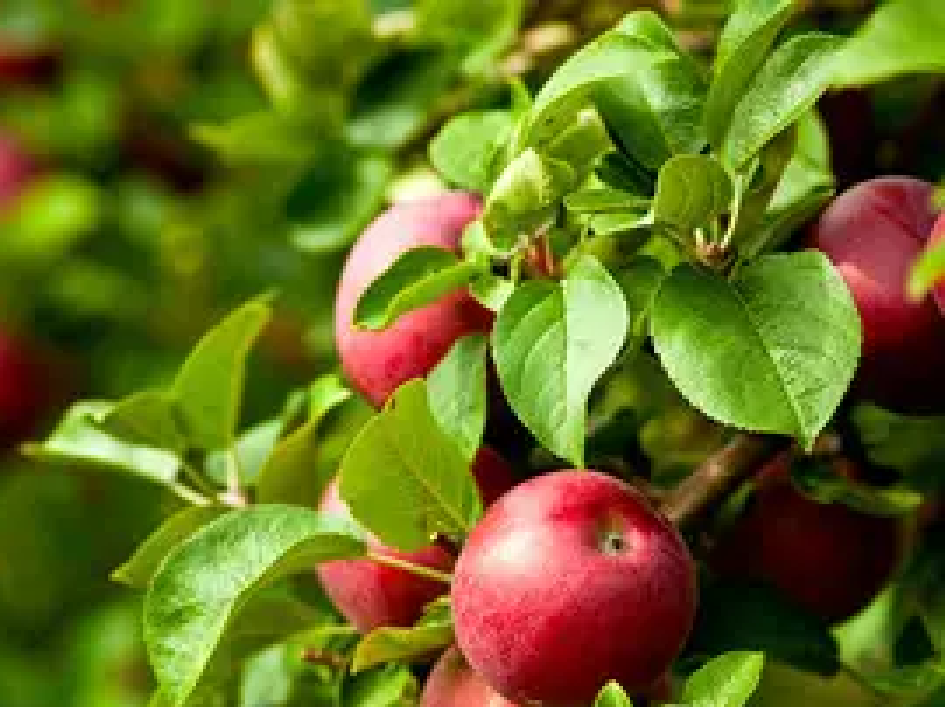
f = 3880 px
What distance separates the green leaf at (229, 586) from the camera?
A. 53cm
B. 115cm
B
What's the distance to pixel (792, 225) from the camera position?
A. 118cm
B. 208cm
A
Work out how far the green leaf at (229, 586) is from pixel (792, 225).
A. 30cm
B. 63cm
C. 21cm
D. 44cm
C
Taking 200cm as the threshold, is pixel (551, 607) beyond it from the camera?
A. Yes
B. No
B
